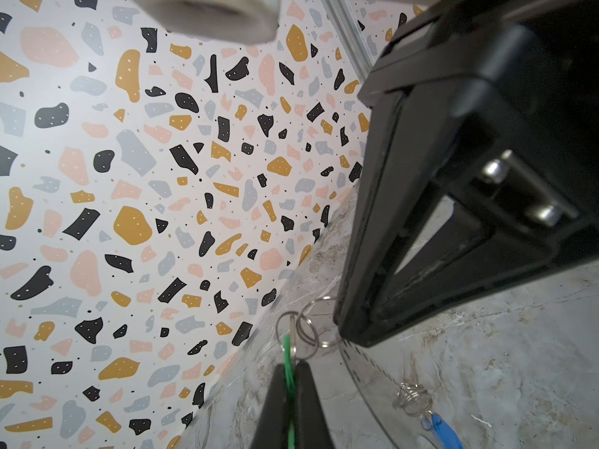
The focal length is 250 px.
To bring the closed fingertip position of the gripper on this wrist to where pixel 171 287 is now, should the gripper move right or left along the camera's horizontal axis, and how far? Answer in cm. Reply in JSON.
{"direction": "left", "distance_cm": 25.2}

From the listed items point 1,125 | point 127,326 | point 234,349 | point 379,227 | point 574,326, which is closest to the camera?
point 379,227

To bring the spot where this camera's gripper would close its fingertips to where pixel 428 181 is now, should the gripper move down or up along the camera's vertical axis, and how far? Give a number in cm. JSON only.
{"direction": "up", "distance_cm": 6.5}

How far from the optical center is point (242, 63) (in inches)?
20.61

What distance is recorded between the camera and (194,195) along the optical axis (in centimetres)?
49.8

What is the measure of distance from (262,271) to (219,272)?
0.344 feet

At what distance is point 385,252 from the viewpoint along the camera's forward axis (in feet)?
0.248

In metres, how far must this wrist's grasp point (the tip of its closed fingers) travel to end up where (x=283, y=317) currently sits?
0.474

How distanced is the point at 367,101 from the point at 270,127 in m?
0.497

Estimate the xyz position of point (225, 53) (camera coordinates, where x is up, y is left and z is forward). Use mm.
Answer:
(313, 148, 503)

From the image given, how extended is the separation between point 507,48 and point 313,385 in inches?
3.52

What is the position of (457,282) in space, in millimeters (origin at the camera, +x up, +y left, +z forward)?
(-18, -52, 84)

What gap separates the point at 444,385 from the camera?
0.305m

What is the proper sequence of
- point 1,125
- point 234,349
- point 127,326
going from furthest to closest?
point 234,349 → point 127,326 → point 1,125

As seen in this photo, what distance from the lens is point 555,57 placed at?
51 millimetres

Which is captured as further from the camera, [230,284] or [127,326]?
[230,284]

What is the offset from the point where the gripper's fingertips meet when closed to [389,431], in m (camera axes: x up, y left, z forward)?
(-0.186, -0.116, 0.214)

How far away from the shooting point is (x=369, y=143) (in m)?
0.091

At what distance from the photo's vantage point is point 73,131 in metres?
0.387

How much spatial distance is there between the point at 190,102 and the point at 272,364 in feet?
1.632

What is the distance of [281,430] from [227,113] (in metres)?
0.544

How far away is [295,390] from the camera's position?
7.7 centimetres

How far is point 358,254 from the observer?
86 mm

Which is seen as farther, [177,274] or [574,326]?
[177,274]

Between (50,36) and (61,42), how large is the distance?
13mm

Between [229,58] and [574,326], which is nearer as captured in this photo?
[574,326]

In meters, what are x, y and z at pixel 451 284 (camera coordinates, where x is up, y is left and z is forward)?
(-0.019, -0.050, 0.085)
